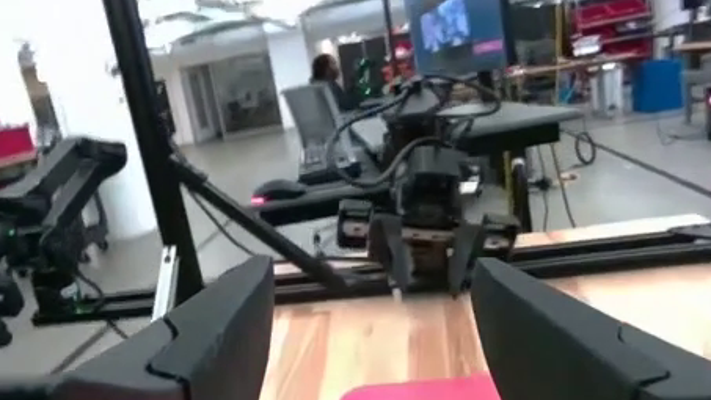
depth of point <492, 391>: 0.4 meters.
